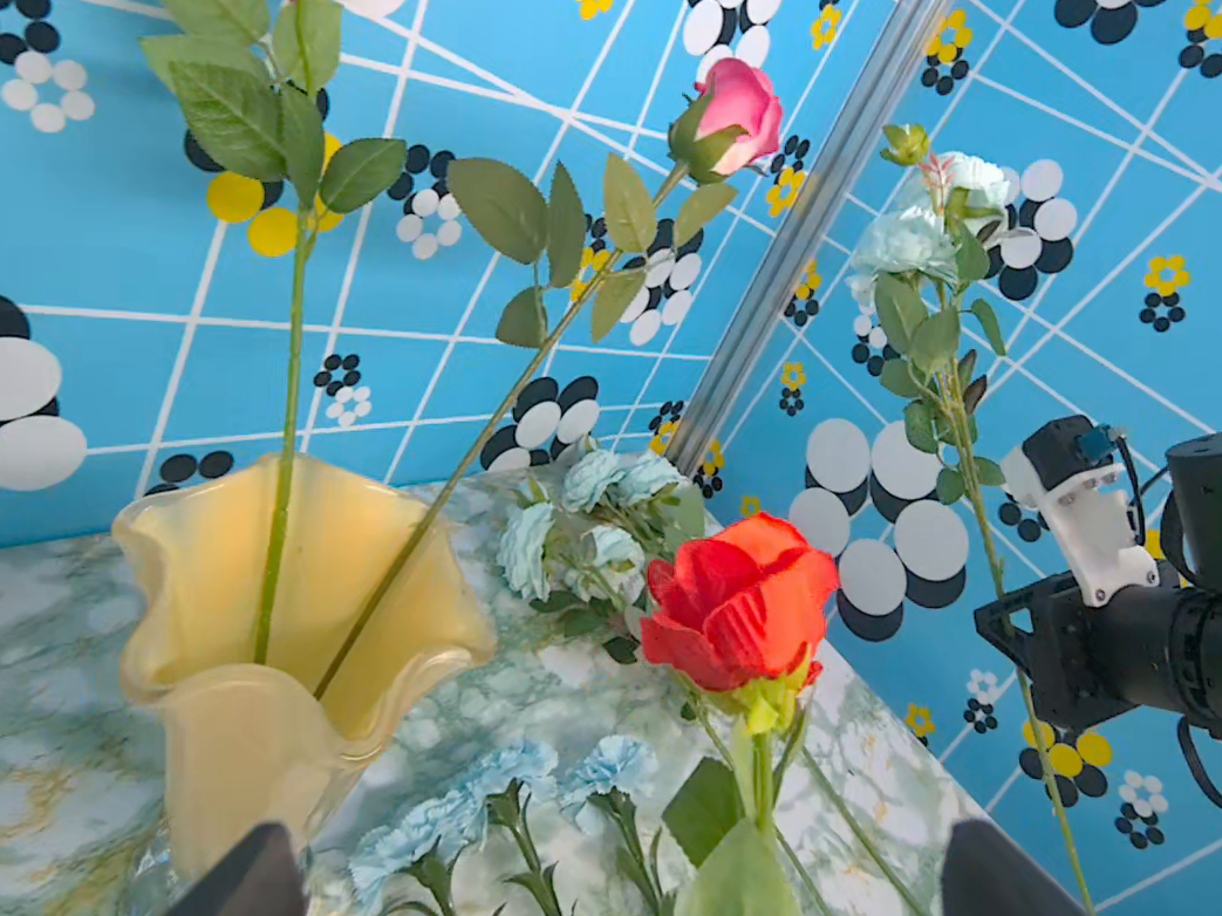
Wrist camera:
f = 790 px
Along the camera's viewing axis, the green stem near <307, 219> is 374 mm out.
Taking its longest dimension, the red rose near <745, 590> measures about 76 mm.
